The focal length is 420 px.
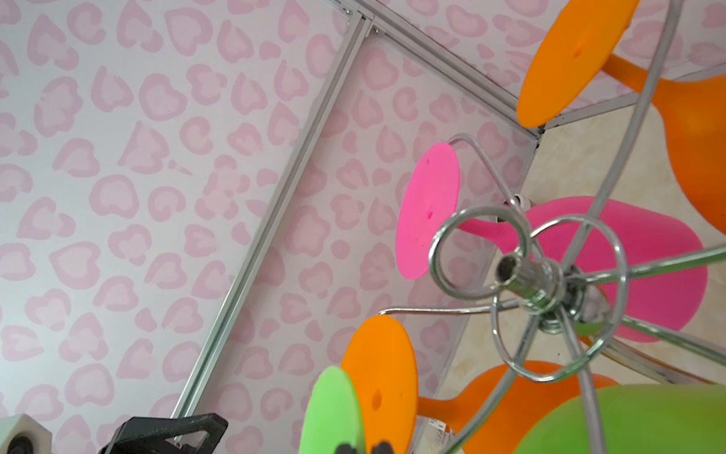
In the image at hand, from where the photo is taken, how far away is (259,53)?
722mm

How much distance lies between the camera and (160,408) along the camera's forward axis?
70.3cm

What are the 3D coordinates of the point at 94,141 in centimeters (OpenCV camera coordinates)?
(-42.9, -12.8, 66.4)

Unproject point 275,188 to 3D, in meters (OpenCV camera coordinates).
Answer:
(-0.156, -0.064, 0.738)

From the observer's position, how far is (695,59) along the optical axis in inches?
21.36

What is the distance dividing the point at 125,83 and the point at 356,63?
388 mm

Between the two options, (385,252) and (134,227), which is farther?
(385,252)

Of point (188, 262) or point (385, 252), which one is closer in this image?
point (188, 262)

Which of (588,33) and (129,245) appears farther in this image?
(129,245)

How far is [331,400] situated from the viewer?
0.115 m

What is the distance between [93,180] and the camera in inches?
26.19

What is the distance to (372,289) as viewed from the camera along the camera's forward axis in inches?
31.27

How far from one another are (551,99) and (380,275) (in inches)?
24.84

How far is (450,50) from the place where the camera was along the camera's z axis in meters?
0.769

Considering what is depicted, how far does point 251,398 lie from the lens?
2.436 ft

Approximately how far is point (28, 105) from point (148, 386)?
18.01 inches

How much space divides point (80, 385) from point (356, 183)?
1.828ft

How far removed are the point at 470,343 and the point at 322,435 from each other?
654 mm

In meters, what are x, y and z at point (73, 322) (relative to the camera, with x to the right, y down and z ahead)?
(-0.466, 0.144, 0.664)

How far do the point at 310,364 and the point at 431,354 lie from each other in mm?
239

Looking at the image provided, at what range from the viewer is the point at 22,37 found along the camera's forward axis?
633 millimetres
